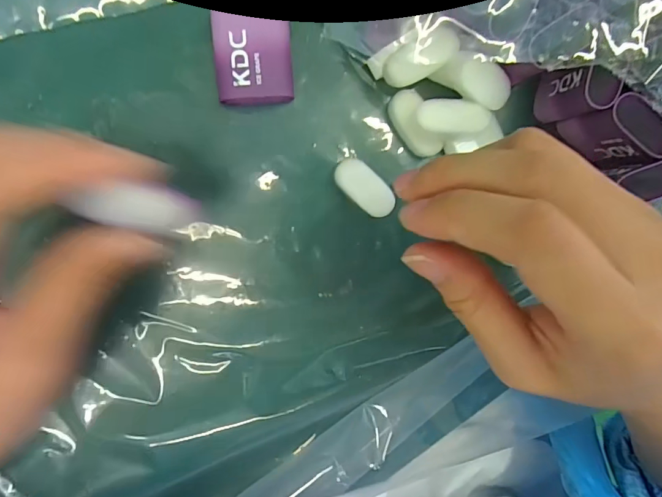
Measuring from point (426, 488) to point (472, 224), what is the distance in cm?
20.2

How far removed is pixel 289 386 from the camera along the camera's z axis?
0.720 ft

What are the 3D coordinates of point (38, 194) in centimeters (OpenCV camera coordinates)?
(-8.3, -1.5, 12.5)

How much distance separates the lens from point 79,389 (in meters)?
0.218

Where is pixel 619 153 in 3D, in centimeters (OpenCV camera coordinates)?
(13.4, -4.4, 20.5)

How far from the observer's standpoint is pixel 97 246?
14.1 cm

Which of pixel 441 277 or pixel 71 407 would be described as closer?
pixel 441 277

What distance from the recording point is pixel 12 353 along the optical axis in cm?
13.4

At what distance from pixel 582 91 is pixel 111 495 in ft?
0.988

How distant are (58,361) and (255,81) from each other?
135mm

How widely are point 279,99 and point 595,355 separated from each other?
6.39 inches

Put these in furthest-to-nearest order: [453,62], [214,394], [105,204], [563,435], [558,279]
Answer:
[563,435], [214,394], [453,62], [105,204], [558,279]

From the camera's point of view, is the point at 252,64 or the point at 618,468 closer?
the point at 252,64

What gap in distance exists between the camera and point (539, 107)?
219mm

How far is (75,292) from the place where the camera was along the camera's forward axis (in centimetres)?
14.2

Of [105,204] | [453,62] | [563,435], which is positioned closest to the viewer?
[105,204]

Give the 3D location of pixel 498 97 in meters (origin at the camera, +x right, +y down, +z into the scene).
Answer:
(0.077, -0.069, 0.202)

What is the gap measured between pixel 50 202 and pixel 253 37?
4.51 inches

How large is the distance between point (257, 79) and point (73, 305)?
0.391 feet

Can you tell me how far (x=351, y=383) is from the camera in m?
0.229

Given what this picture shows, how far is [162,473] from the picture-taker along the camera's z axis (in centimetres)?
23.2

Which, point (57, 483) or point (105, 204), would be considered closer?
point (105, 204)

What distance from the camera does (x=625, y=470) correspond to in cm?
25.8
